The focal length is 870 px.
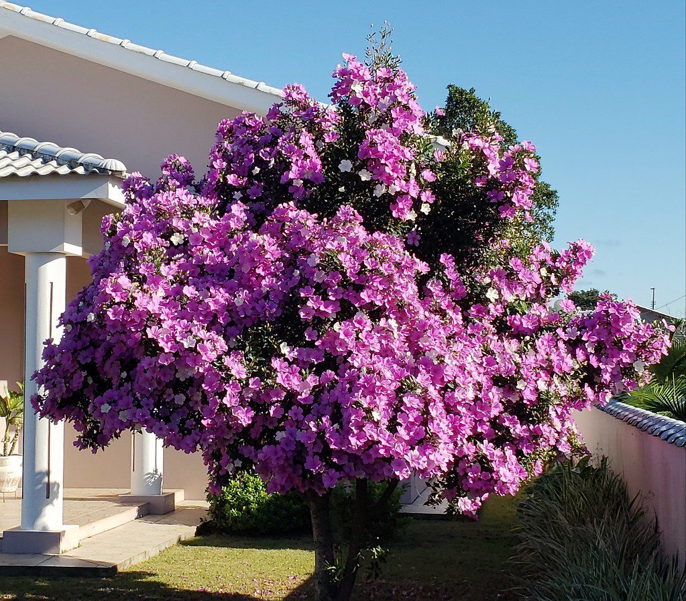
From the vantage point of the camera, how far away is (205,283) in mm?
5516

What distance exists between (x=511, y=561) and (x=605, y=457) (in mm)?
1547

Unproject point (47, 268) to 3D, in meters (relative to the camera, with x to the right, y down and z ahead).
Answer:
(-2.97, -0.32, 8.78)

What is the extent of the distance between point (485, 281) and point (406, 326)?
90 cm

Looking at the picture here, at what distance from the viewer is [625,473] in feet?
27.3

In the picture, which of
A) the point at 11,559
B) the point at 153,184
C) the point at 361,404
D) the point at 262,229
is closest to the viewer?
the point at 361,404

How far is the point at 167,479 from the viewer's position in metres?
11.8

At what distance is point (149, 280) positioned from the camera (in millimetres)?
5266

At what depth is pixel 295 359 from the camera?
525 centimetres

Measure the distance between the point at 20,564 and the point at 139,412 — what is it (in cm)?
371

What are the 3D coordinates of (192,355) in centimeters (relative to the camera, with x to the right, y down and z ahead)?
(-86, 31, 500)

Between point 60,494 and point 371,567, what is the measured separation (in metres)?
3.74

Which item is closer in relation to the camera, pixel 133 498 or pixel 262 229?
pixel 262 229

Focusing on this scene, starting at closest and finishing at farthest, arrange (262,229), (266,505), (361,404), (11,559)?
(361,404) → (262,229) → (11,559) → (266,505)

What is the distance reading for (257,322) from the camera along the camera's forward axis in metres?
5.46

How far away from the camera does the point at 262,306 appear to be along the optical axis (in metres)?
5.44

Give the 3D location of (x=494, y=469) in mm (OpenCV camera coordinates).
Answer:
(935, 1040, 5391)

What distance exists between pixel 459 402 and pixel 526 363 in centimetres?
68

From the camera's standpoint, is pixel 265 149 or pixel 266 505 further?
pixel 266 505

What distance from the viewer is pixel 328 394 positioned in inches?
199

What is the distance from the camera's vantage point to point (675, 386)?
29.7 ft

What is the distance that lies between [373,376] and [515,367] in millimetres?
1143

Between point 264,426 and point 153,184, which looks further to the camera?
point 153,184
